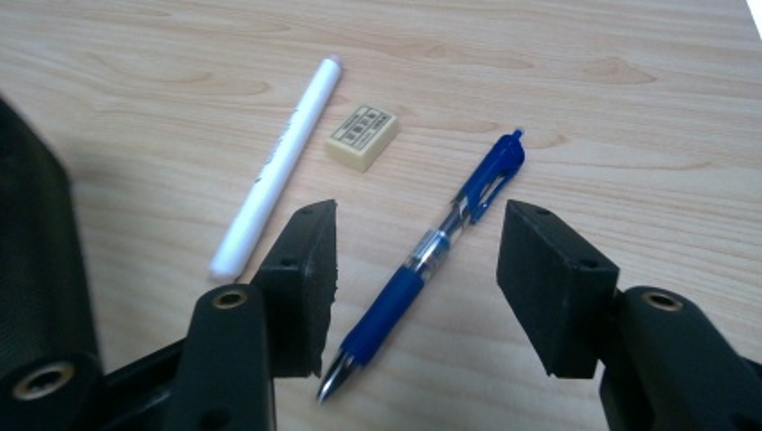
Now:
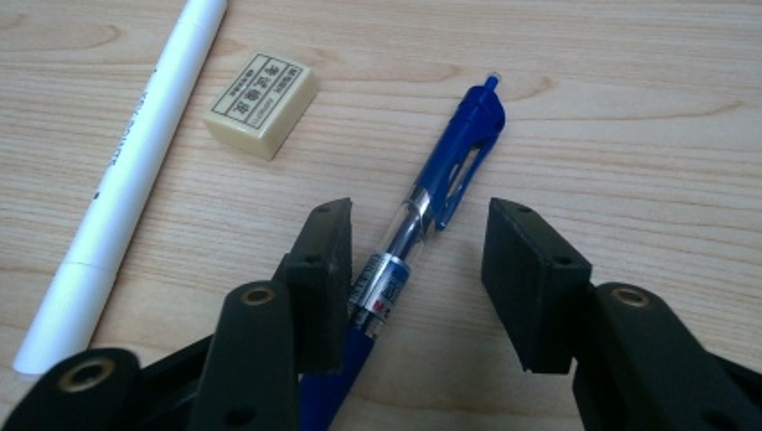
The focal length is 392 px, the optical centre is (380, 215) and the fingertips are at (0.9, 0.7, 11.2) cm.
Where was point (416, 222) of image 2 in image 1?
[457, 215]
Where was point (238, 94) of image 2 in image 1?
[348, 128]
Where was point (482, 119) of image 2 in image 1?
[508, 157]
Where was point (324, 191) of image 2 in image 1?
[397, 194]
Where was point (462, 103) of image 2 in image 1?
[495, 145]
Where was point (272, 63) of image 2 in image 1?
[371, 111]
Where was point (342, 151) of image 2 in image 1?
[411, 171]
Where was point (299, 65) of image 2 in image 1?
[389, 114]
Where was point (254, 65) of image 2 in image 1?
[359, 112]
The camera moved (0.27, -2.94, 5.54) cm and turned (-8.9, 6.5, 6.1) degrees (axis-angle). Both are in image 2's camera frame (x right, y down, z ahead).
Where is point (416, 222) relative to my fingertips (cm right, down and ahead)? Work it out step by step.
In image 1: (457, 215)
Lens distortion: small
With the camera's turn undone = (457, 215) rotated by (8.9, -6.5, -6.1) degrees = (409, 148)
Parallax in y = 148 − 222 = -74 px
Pixels from centre = 148 − 215 = -67 px
Depth = (focal length × move down − pixels from centre × move ahead) ÷ parallax = (392 × (-2.94) − (-67) × 5.54) ÷ (-74) = (-1152.48 − (-371.18)) ÷ (-74) = -781.3 ÷ (-74) = 10.6 cm
Right of the camera = (x − centre x) × depth ÷ focal length = (416 − 380) × 10.6 ÷ 392 = 1.0 cm
Down from the camera = (y − centre y) × depth ÷ focal length = (222 − 215) × 10.6 ÷ 392 = 0.2 cm
From the fingertips = (right, down, depth) − fingertips = (1.0, 0.2, 10.6) − (0.9, 0.7, 11.2) = (0.1, -0.5, -0.6) cm
Between the fingers? yes
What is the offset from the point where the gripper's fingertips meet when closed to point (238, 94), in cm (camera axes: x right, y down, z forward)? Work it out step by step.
In image 1: (348, 128)
Lens distortion: small
With the camera's turn undone = (348, 128) rotated by (8.9, -6.5, -6.1) degrees = (287, 66)
Parallax in x = 287 − 238 = 49 px
Pixels from centre = 287 − 380 = -93 px
Depth = (focal length × move right − pixels from centre × move ahead) ÷ parallax = (392 × 0.27 − (-93) × 5.54) ÷ 49 = (105.84 − (-515.22)) ÷ 49 = 621.06 ÷ 49 = 12.7 cm
Right of the camera = (x − centre x) × depth ÷ focal length = (238 − 380) × 12.7 ÷ 392 = -4.6 cm
Down from the camera = (y − centre y) × depth ÷ focal length = (94 − 215) × 12.7 ÷ 392 = -3.9 cm
From the fingertips = (right, down, depth) − fingertips = (-4.6, -3.9, 12.7) − (0.9, 0.7, 11.2) = (-5.5, -4.6, 1.5) cm
Between the fingers? no
